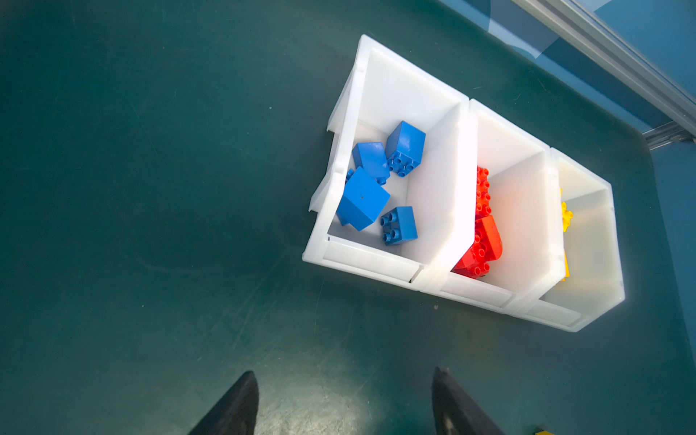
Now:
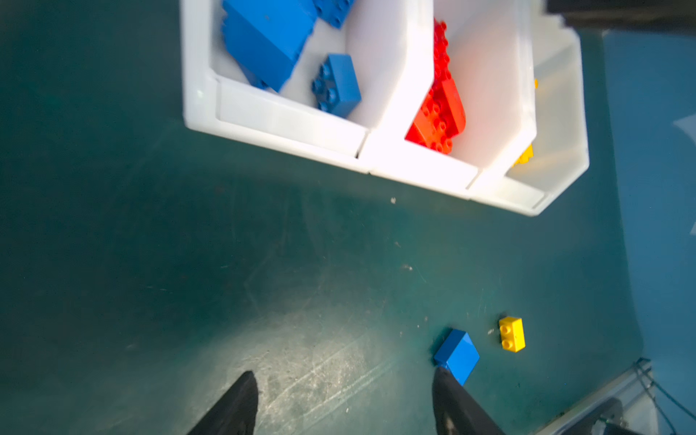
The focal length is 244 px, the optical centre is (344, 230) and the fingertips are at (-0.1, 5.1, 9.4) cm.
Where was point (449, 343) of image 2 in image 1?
out of view
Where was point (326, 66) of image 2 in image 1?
[394, 214]
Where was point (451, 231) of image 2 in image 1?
[487, 339]
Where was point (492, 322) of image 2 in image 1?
[528, 433]
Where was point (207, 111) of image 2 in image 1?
[318, 255]
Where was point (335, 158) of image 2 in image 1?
[394, 281]
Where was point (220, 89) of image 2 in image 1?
[329, 244]
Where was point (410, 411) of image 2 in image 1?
out of view
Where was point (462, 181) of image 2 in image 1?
[498, 301]
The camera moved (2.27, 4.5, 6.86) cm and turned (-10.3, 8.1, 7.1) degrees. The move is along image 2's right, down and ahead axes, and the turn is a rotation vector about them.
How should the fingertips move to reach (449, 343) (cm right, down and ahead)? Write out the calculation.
Match in image 1: out of view, so can't triangulate
Depth by eye ≈ 23.8 cm
Right of the camera ≈ 10.2 cm
Down from the camera ≈ 10.2 cm
From the fingertips = (right, down, depth) − fingertips = (10.2, 10.2, 23.8) − (-0.1, 5.1, 9.4) = (10.3, 5.1, 14.4) cm
Would the fingertips close on that exact spot? no
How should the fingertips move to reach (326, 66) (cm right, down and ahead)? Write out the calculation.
Match in image 1: (394, 214)
Lens distortion: small, but non-square pixels can throw off triangulation
Depth by eye ≈ 17.2 cm
Right of the camera ≈ -1.3 cm
Down from the camera ≈ -10.9 cm
From the fingertips = (right, down, depth) − fingertips = (-1.3, -10.9, 17.2) − (-0.1, 5.1, 9.4) = (-1.2, -16.0, 7.8) cm
Would the fingertips close on that exact spot? no
